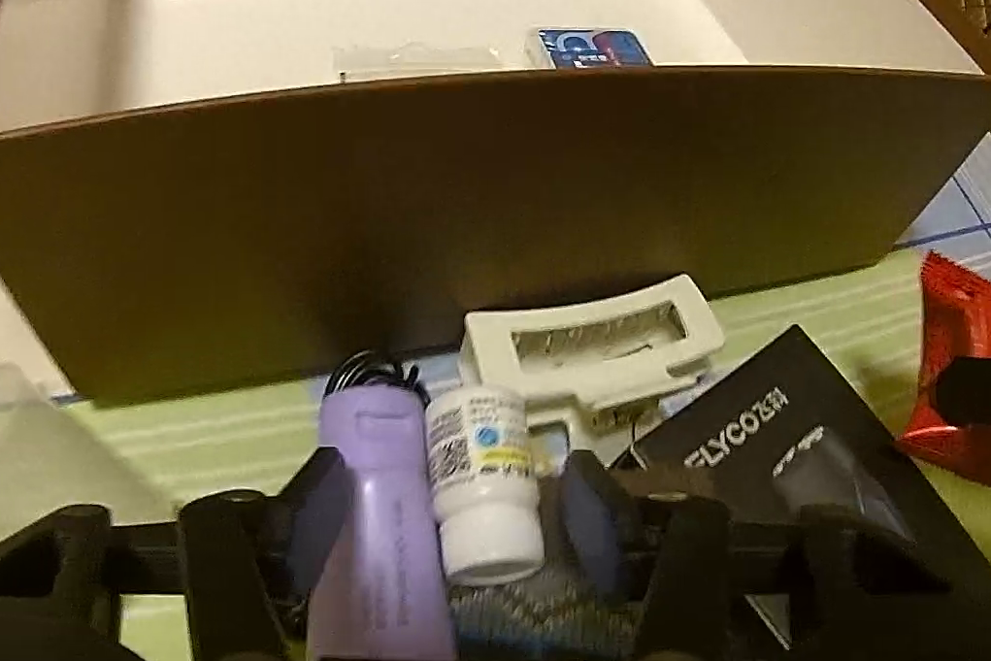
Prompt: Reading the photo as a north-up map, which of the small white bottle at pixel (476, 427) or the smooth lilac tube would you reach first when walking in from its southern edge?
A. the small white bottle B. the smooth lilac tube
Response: B

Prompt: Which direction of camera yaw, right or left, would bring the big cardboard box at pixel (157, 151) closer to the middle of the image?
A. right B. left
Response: B

